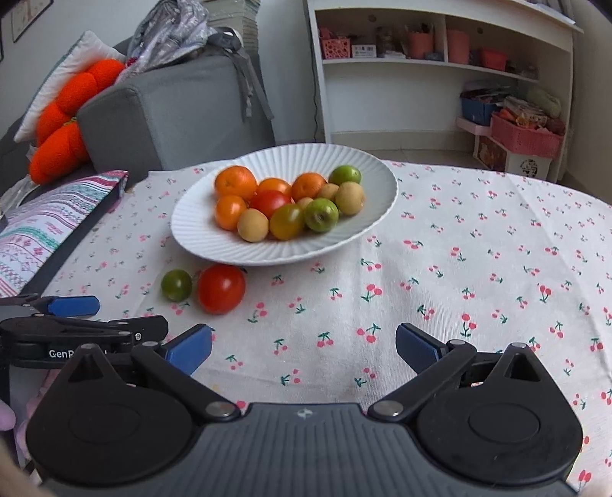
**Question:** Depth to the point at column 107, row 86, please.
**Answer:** 54.7 centimetres

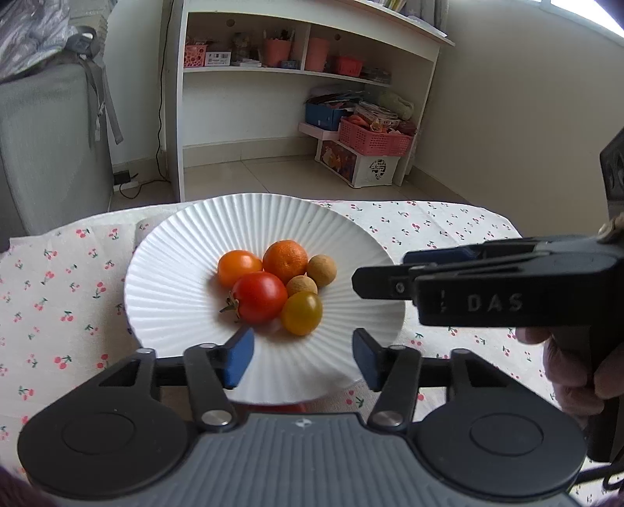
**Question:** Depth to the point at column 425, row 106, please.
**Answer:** 105.4 centimetres

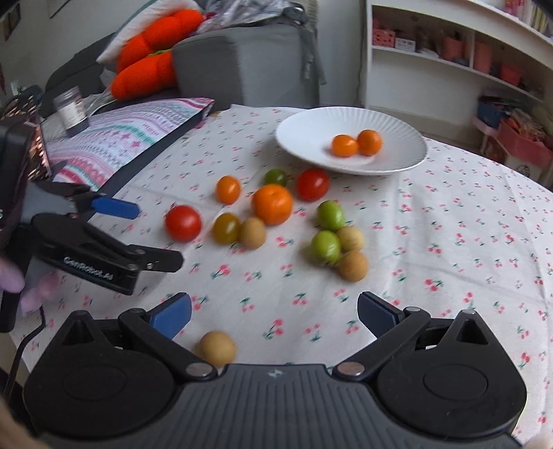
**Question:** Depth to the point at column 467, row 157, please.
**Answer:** 33.6 centimetres

